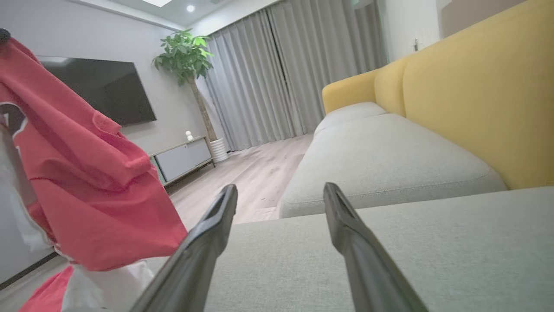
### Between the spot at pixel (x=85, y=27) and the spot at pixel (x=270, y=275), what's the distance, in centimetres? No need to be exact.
The distance is about 321 centimetres.

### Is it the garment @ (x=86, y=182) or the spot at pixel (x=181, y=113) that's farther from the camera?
The spot at pixel (x=181, y=113) is further away.

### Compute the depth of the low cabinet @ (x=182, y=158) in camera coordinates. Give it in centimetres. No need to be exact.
Its depth is about 259 centimetres.

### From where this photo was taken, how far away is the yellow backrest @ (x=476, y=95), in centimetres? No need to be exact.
I'd estimate 56 centimetres.

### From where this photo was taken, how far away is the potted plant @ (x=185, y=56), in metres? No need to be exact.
I'd estimate 2.95 metres.

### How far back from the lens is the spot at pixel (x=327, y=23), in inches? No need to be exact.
About 120 inches from the camera.

